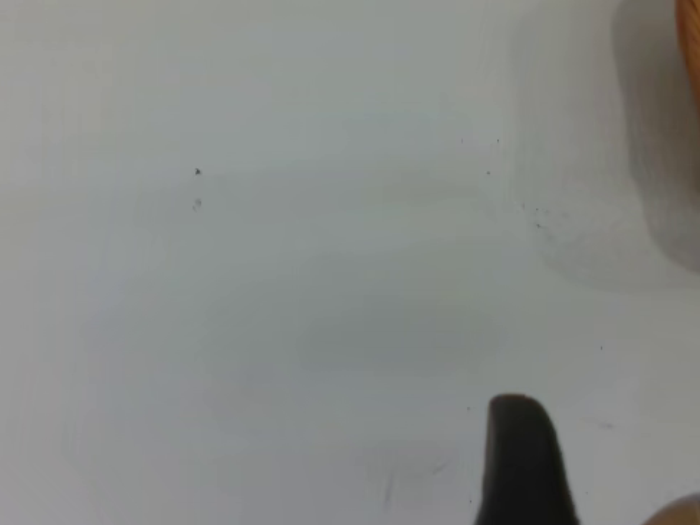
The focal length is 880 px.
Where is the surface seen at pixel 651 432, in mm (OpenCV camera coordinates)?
(147, 83, 427)

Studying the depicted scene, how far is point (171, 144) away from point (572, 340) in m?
0.25

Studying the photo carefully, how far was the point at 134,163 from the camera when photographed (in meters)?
0.51

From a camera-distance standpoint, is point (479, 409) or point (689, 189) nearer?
point (479, 409)

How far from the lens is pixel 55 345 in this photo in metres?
0.47

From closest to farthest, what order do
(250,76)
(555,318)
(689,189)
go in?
(555,318), (689,189), (250,76)

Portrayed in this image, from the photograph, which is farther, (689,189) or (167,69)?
(167,69)

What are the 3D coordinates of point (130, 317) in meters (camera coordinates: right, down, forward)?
(-0.116, 0.029, 0.470)

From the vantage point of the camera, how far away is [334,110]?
1.720 feet

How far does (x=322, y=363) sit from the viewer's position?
45.2cm

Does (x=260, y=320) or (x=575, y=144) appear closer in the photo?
(x=260, y=320)

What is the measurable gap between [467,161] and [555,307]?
10.1 centimetres

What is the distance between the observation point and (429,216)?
48.9 centimetres

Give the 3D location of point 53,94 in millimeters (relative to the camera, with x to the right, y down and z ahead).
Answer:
(-178, -101, 538)

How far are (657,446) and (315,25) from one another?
320 mm

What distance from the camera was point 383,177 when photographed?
501mm

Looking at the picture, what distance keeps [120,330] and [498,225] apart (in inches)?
8.29

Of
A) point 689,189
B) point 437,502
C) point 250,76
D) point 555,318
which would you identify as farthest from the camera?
point 250,76

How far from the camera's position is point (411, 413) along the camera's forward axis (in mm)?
438

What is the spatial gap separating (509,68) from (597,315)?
0.17 meters

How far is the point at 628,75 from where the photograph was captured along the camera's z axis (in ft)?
1.73

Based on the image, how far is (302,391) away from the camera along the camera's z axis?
44.6 cm

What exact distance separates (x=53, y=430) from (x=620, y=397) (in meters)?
0.28
